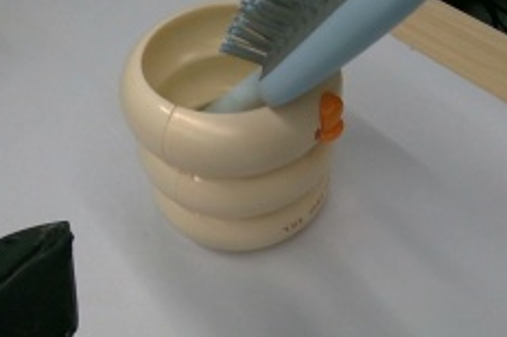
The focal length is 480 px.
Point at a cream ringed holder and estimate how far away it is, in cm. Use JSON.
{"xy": [234, 130], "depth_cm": 19.0}
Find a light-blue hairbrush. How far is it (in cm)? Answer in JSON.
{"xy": [344, 12], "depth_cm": 12.8}
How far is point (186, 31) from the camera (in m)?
0.238
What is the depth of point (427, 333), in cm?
23.5
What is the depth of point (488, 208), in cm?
27.5
